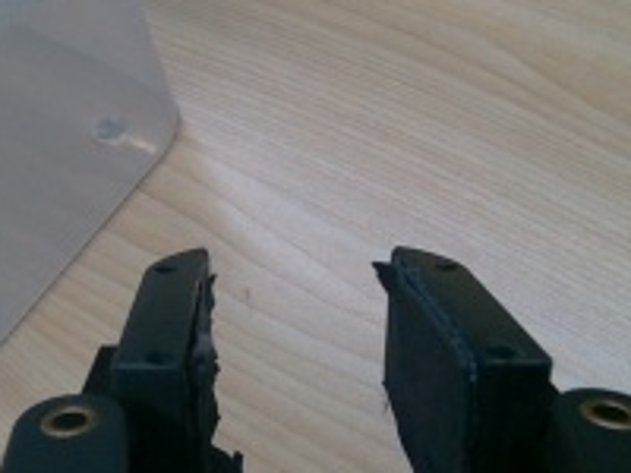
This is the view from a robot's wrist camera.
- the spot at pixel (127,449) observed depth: 0.06 metres.
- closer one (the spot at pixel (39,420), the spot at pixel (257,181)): The spot at pixel (39,420).
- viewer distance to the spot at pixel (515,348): 0.08 metres.
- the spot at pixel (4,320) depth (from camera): 0.21 metres.
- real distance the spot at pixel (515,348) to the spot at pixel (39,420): 0.05 metres.
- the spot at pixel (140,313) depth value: 0.08 metres.
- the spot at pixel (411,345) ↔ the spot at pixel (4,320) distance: 0.17 metres.
